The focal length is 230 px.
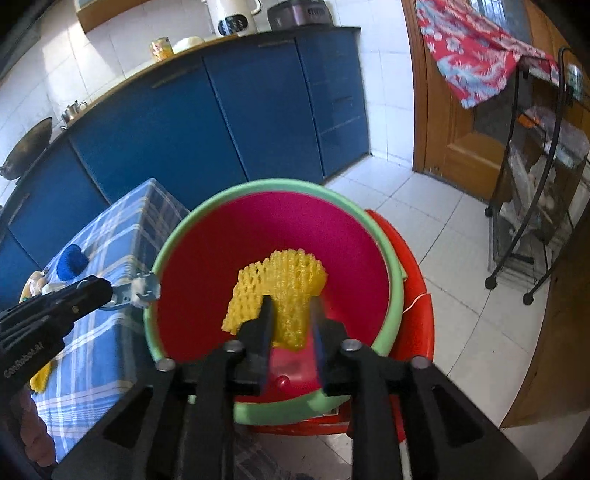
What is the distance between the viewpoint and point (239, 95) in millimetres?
633

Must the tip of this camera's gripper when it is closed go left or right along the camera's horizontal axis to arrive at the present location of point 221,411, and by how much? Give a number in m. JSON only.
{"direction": "left", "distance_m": 0.021}

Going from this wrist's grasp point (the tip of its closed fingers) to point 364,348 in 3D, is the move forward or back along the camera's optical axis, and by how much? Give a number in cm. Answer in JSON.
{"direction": "back", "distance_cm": 5.4}

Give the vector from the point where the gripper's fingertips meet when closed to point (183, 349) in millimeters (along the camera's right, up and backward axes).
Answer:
(-111, -69, -60)

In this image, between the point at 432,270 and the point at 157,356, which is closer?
the point at 157,356

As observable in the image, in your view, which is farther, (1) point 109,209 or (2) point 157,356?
(1) point 109,209

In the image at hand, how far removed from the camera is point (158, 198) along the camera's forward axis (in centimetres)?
36.6

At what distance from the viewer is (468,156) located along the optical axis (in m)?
0.758

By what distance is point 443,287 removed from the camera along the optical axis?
64.0cm

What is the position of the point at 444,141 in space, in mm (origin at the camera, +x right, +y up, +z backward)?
(715, 488, -814)

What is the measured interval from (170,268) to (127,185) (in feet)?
1.758

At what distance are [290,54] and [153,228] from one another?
801mm

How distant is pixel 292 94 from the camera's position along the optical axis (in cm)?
75.0

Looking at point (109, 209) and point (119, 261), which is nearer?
point (119, 261)

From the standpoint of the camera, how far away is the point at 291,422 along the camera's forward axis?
107 millimetres

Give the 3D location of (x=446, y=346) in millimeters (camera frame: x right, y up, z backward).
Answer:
(460, -305, -516)

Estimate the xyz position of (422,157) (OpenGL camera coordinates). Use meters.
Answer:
(0.667, 0.447, -0.972)

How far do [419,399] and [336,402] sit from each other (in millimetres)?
81

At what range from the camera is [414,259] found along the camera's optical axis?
0.662 ft

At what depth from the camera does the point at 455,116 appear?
681mm

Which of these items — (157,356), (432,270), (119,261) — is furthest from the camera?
(432,270)

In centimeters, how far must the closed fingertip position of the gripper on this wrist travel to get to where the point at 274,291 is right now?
1.5

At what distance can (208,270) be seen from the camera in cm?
28.1

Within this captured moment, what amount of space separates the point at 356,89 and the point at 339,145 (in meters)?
0.330

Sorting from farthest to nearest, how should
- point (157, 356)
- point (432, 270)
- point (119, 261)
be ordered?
point (432, 270) → point (119, 261) → point (157, 356)

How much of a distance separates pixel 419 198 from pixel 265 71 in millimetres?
857

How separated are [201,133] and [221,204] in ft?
1.706
